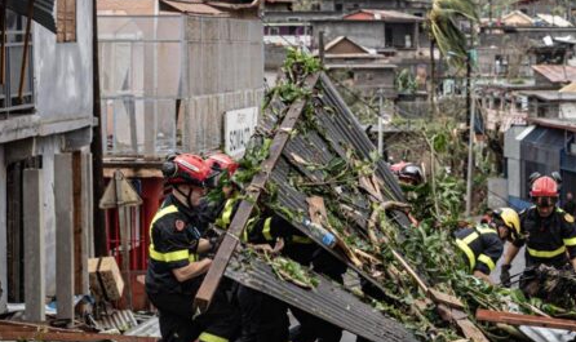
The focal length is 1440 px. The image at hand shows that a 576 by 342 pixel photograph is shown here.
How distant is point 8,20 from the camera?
65.7 feet

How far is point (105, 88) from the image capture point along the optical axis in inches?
1051

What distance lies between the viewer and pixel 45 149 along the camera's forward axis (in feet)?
71.2

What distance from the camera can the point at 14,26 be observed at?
798 inches

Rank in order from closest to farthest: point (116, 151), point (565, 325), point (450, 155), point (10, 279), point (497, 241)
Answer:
point (565, 325) < point (497, 241) < point (10, 279) < point (116, 151) < point (450, 155)

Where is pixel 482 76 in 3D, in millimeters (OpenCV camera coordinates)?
(8838, -4291, 64955)

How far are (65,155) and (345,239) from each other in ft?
30.5

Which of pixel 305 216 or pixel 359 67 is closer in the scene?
pixel 305 216

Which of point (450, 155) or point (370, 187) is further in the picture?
point (450, 155)

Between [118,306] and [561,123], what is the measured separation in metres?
28.6

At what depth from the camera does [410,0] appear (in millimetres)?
77261

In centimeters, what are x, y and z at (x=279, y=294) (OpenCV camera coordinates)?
(-6, 82, 956)

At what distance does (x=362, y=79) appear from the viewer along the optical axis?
5672 centimetres

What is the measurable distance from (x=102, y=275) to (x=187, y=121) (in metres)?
5.85

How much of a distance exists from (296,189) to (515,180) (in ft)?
139

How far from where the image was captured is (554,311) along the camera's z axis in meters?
11.7

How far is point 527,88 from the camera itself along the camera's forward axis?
2211 inches

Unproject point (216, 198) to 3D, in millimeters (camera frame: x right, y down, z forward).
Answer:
(-524, 199, 10571)

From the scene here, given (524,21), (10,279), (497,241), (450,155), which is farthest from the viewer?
(524,21)

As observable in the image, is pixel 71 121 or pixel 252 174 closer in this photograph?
pixel 252 174

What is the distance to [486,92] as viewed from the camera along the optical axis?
59236 millimetres

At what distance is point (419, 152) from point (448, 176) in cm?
2904

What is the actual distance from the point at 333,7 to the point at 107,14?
153ft
